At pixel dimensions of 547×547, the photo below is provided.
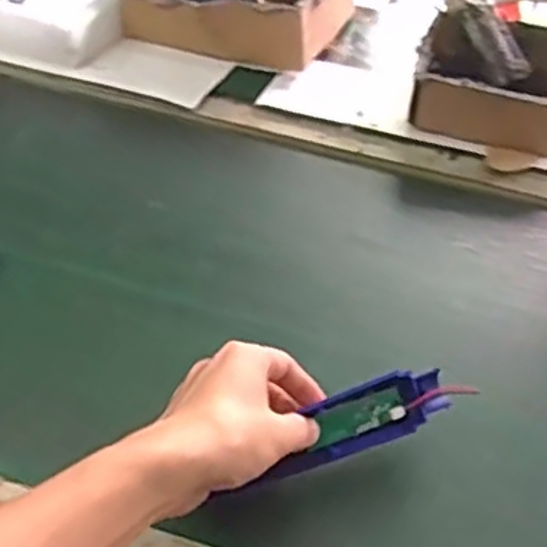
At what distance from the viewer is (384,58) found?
990 mm

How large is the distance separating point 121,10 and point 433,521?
0.61 metres

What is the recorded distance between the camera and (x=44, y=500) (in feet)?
1.22

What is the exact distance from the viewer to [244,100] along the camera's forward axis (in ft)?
2.80

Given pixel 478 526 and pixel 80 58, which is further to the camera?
pixel 80 58

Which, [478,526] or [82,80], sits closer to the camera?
[478,526]

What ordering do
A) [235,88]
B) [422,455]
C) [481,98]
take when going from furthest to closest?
[235,88], [481,98], [422,455]

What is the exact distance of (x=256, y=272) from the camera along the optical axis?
2.221 feet

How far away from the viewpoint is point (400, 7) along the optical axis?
102.0 centimetres

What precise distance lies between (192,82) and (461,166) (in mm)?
281

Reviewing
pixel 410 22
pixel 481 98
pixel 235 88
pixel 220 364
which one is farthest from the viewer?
pixel 410 22

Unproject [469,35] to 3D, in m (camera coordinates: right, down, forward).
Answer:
(0.194, -0.236, 0.830)

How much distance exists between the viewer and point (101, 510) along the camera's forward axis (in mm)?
384

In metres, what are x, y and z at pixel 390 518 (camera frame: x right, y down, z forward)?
(0.072, 0.149, 0.524)

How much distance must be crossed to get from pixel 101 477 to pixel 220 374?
0.337 ft

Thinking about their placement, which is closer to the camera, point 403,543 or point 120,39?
point 403,543

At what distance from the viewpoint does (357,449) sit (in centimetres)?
53.2

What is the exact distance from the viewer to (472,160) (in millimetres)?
778

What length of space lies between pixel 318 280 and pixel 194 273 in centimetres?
9.9

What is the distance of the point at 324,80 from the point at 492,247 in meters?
0.26

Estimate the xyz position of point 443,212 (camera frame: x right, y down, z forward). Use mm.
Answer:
(154, -55, 764)

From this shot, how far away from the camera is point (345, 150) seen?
0.80m

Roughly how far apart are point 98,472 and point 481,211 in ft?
1.59
